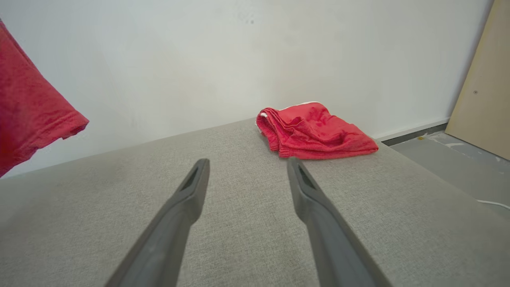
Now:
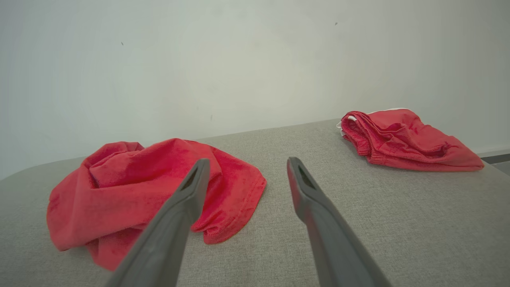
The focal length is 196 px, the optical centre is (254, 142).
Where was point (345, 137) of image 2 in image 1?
[262, 134]
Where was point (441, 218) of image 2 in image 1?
[337, 202]
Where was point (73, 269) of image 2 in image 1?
out of view
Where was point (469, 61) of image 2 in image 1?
[373, 56]
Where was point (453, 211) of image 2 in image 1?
[348, 194]
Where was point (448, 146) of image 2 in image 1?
[345, 133]
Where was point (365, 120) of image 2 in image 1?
[274, 116]
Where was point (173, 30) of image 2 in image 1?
[70, 28]
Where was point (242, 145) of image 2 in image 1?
[159, 153]
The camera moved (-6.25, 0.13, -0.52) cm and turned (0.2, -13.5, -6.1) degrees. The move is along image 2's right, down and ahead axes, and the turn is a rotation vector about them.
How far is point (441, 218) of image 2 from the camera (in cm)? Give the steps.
Match in image 1: (337, 202)
Lens distortion: too large to triangulate
Estimated depth ~ 19.9 cm
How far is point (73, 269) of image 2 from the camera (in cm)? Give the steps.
Match in image 1: out of view, so can't triangulate
Estimated depth ~ 20.3 cm
